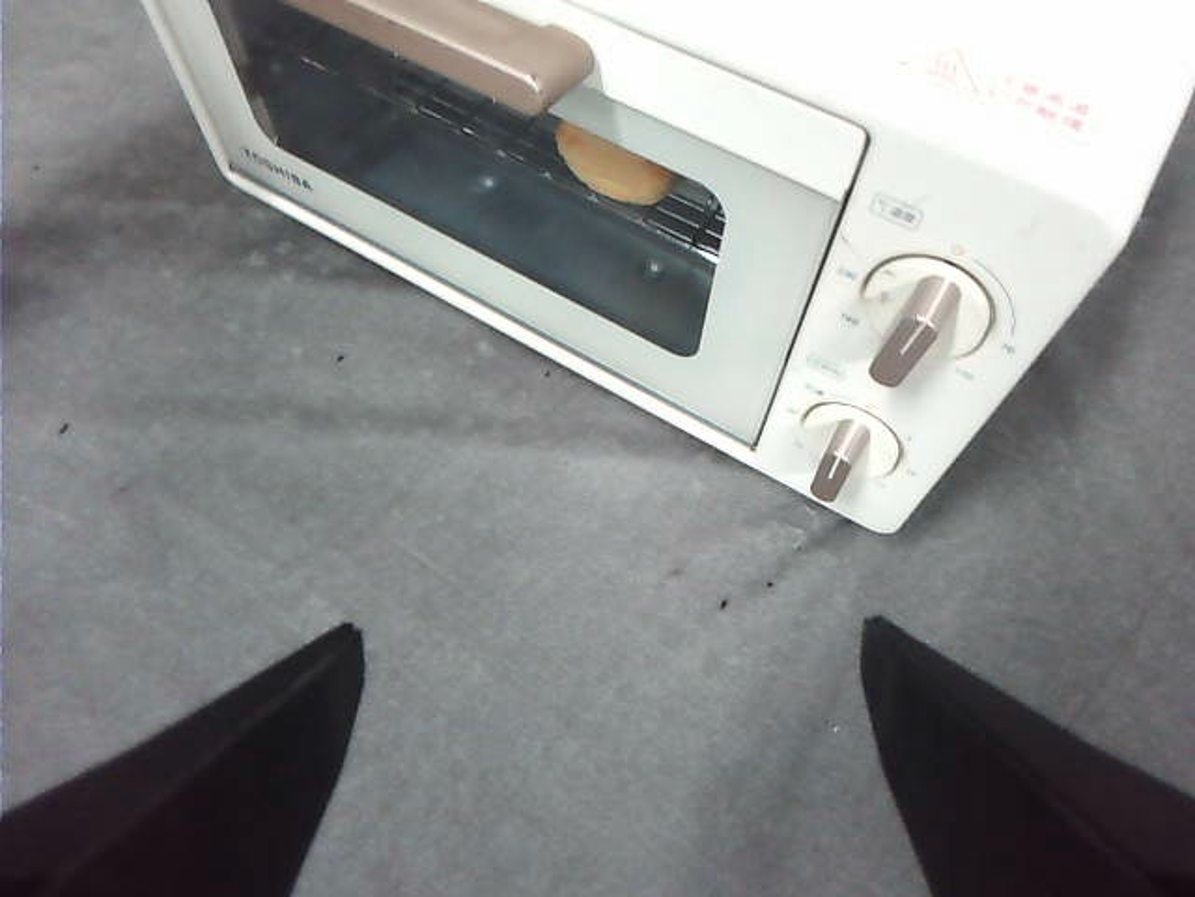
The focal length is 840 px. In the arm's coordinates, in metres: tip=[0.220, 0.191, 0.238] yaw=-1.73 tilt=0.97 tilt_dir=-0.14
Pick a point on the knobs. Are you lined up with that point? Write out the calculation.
Knobs: pixel (912, 327)
Where the gripper would land, going straight down: (621, 868)
Offset right in the picture ≈ 0.078 m
Offset up in the picture ≈ 0.108 m
Picture right, in the arm's axes = (cos(yaw), sin(yaw)) = (cos(-1.73), sin(-1.73)) = (-0.159, -0.987)
Picture up, in the arm's axes = (-sin(yaw), cos(yaw)) = (0.987, -0.159)
Move = offset right × picture right + offset up × picture up = 0.078 × (-0.159, -0.987) + 0.108 × (0.987, -0.159) = (0.094, -0.094) m
Goal = tip + move = (0.220, 0.191) + (0.094, -0.094) = (0.314, 0.097) m
Length of the move = √(0.094² + (-0.094)²) = 0.133 m
Lined up (within 0.02 m)? 0.133 ≥ 0.02, so no
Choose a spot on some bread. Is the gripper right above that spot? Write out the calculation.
Bread: pixel (613, 167)
Where the gripper would land, going straight down: (621, 868)
Offset right in the picture ≈ -0.003 m
Offset up in the picture ≈ 0.209 m
Picture right, in the arm's axes = (cos(yaw), sin(yaw)) = (cos(-1.73), sin(-1.73)) = (-0.159, -0.987)
Picture up, in the arm's axes = (-sin(yaw), cos(yaw)) = (0.987, -0.159)
Move = offset right × picture right + offset up × picture up = -0.003 × (-0.159, -0.987) + 0.209 × (0.987, -0.159) = (0.207, -0.030) m
Goal = tip + move = (0.220, 0.191) + (0.207, -0.030) = (0.427, 0.161) m
Length of the move = √(0.207² + (-0.030)²) = 0.209 m
Lined up (within 0.02 m)? 0.209 ≥ 0.02, so no
